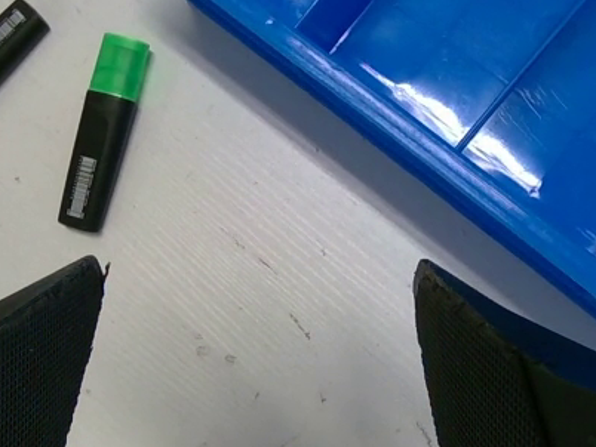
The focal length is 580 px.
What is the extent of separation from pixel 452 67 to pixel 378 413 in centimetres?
17.3

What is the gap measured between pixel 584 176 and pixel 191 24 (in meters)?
0.21

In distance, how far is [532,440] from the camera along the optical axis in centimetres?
8.2

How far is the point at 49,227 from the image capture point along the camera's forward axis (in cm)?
31.6

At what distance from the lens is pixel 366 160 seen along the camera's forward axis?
29.1cm

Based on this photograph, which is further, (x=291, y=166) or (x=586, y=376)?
(x=291, y=166)

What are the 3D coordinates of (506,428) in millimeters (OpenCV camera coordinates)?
(32, 32, 92)

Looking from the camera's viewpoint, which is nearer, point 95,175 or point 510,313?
point 510,313

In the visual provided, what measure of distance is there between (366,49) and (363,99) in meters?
0.09

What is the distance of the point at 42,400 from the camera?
11.3 centimetres

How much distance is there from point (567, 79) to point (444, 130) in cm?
6.2

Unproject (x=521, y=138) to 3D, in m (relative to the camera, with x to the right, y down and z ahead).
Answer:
(0.106, -0.041, 0.278)

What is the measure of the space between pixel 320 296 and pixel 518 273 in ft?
0.31

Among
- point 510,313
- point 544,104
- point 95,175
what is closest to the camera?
point 510,313

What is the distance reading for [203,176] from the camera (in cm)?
30.4

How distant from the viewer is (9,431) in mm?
100

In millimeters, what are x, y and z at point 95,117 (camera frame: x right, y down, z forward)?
(-106, -56, 300)

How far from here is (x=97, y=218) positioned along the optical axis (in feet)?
1.00

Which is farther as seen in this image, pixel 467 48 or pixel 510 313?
pixel 467 48

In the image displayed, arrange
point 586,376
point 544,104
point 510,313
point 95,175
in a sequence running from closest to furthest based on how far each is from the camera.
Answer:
point 586,376
point 510,313
point 544,104
point 95,175

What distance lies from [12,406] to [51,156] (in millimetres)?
244

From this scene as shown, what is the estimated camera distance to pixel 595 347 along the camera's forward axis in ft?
0.89

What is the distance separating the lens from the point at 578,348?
93 millimetres
